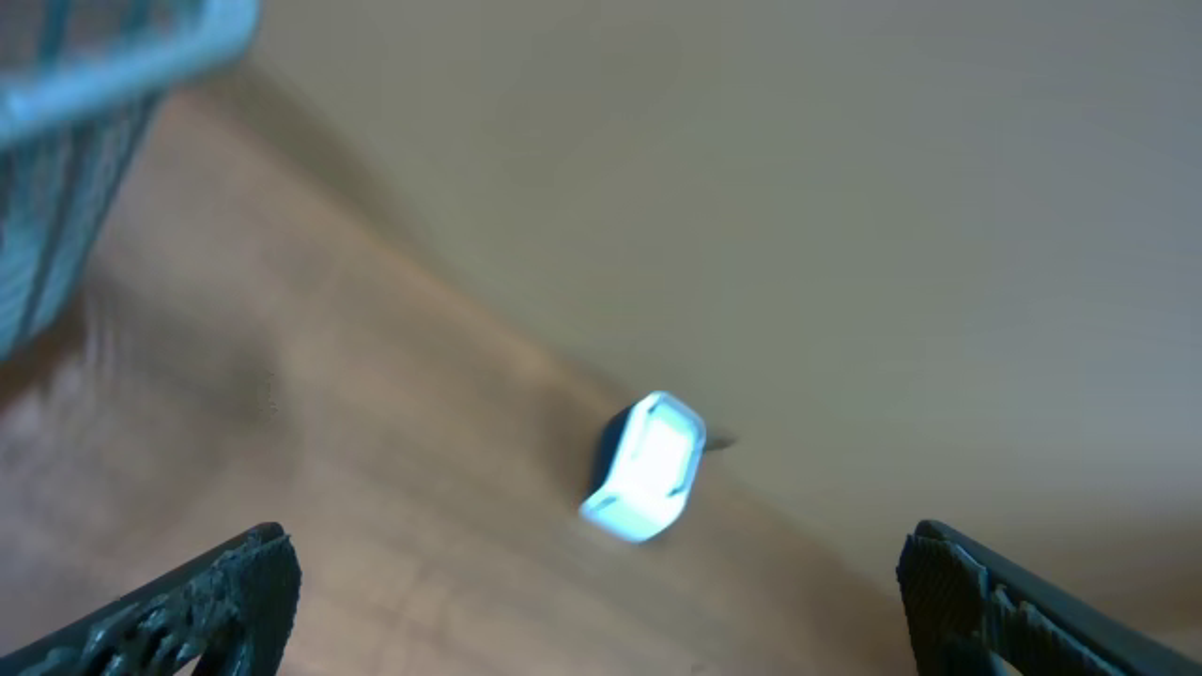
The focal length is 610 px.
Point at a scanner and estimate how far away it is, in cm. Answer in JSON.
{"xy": [645, 466], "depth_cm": 60.7}
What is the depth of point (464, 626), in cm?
48.1
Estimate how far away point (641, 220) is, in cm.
57.0
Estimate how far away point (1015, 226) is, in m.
0.501
